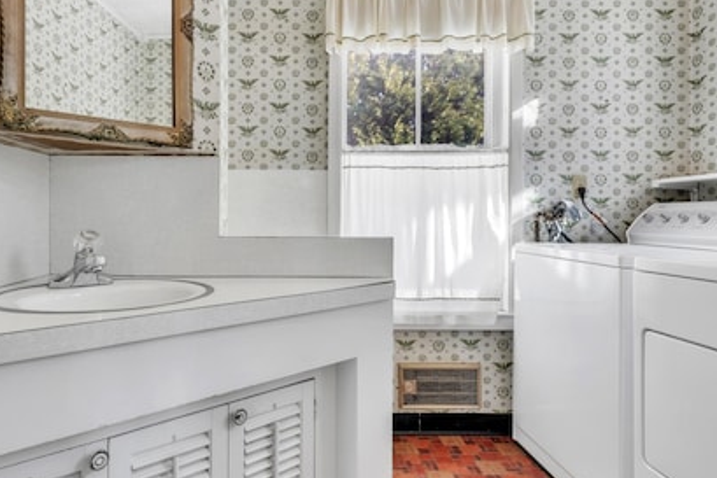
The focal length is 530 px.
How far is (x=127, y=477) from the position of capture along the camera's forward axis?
3.36 feet

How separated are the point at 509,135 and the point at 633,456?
157 cm

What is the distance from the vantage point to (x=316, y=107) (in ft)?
8.95

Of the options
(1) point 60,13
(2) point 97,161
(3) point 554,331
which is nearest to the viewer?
(1) point 60,13

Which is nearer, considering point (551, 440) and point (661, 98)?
point (551, 440)

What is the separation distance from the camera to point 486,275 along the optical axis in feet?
9.17

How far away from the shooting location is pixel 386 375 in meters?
1.54

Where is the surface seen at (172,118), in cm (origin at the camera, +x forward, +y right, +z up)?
(154, -56, 36)

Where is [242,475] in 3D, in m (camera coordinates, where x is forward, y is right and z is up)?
(1.24, -0.28, -0.57)

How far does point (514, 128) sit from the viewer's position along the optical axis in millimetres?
2818

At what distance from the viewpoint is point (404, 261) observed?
274cm

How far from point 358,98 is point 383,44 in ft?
0.94

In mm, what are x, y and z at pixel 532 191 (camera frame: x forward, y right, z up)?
(2860, 877, 244)

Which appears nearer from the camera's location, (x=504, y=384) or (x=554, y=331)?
(x=554, y=331)

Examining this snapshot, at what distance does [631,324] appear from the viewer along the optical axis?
184cm

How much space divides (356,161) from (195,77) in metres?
1.20

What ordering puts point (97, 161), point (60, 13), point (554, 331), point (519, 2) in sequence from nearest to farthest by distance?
point (60, 13)
point (97, 161)
point (554, 331)
point (519, 2)

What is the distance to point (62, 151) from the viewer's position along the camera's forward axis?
156 centimetres

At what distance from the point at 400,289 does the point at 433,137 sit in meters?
0.81

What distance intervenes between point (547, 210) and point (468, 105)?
2.20 ft

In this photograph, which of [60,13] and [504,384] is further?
[504,384]

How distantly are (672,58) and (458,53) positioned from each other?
109cm

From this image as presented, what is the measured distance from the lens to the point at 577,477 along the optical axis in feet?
7.08
